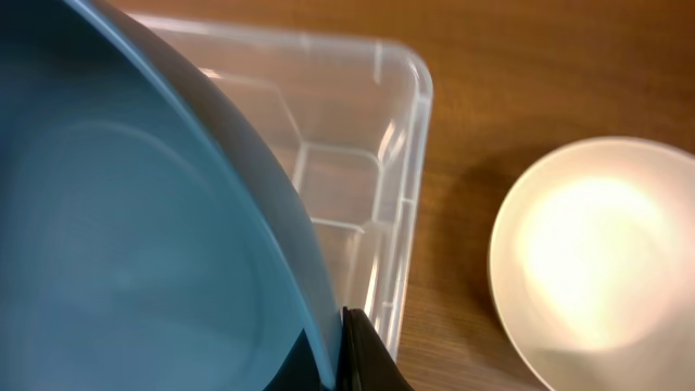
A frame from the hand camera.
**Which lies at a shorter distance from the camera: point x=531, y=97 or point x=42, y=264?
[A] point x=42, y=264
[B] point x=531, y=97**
A

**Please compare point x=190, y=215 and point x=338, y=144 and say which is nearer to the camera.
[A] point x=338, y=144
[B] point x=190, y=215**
B

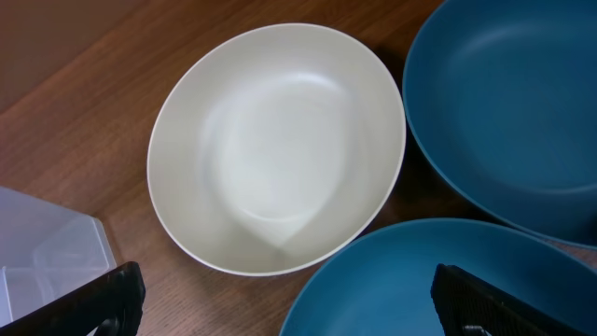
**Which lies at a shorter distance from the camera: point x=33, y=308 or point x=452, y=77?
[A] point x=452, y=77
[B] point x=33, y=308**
B

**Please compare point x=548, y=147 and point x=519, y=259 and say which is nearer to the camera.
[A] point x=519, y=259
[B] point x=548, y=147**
A

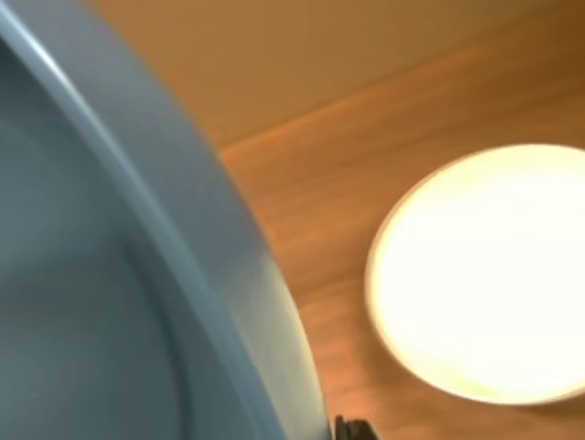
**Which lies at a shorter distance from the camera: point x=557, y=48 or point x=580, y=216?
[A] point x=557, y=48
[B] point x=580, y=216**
B

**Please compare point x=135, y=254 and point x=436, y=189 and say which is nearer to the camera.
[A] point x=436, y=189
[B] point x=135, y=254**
B

